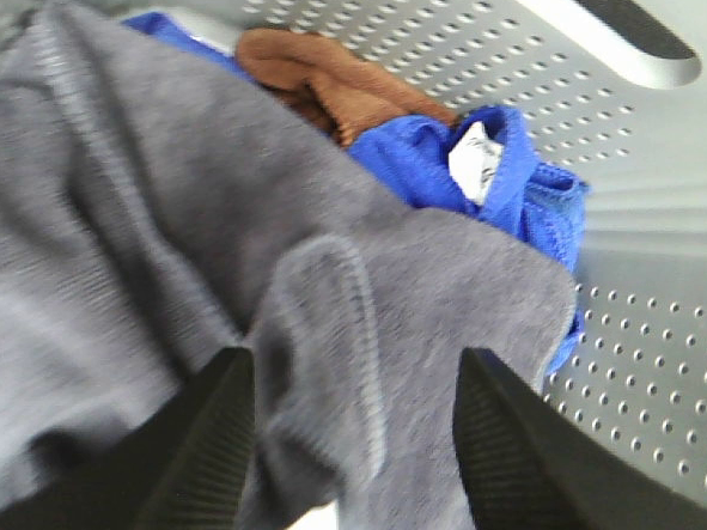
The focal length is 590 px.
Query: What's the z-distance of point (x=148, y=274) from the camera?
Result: 162 mm.
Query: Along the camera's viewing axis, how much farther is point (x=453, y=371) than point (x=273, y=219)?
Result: 42 mm.
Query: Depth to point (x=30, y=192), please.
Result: 154 mm.
